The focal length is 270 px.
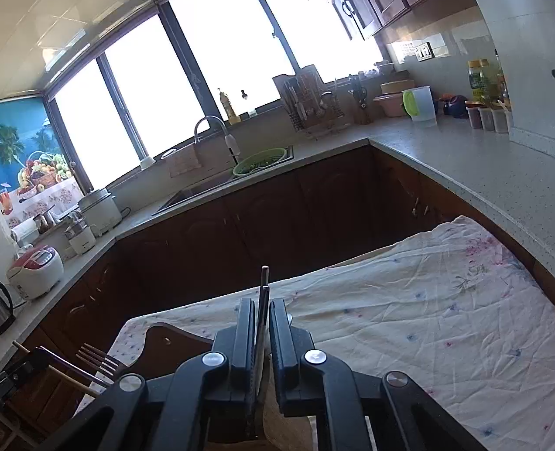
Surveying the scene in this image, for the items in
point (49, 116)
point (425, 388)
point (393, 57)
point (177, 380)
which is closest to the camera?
point (177, 380)

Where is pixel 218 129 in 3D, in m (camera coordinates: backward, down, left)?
(-1.634, -0.623, 0.373)

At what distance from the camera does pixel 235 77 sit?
1644mm

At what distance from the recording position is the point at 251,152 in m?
1.635

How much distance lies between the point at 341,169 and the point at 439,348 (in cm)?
98.5

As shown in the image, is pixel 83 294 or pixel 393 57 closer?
pixel 83 294

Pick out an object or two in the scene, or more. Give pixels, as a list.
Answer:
- fork [97,359]
- thin metal utensil handle [264,288]

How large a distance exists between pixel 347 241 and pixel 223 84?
132.6 centimetres

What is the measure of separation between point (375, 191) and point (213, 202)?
2.488ft

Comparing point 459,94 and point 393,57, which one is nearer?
point 459,94

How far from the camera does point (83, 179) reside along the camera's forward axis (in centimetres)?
190.5

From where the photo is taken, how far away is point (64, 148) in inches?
69.56

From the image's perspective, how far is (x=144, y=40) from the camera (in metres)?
1.508

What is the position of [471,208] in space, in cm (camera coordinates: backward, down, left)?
(-42.2, -3.8, -37.8)

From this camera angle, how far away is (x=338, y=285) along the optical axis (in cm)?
41.5

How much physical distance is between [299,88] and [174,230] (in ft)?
3.324

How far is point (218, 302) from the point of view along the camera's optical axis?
1.625 ft

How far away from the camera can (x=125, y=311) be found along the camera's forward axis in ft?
4.055
